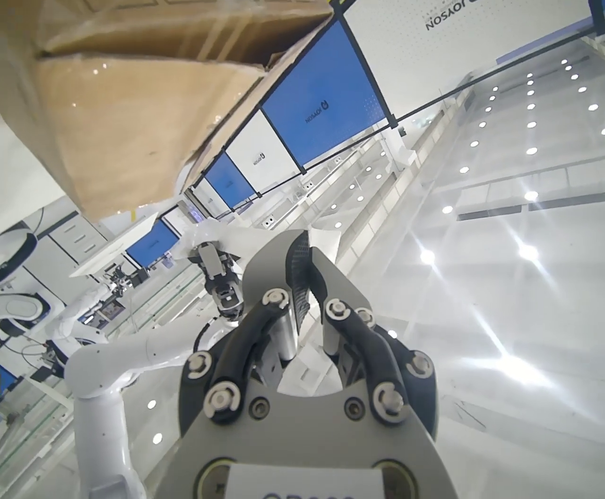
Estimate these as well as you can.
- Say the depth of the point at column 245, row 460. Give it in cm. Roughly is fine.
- 5 cm.
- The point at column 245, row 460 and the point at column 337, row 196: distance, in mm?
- Approximately 7836 mm.
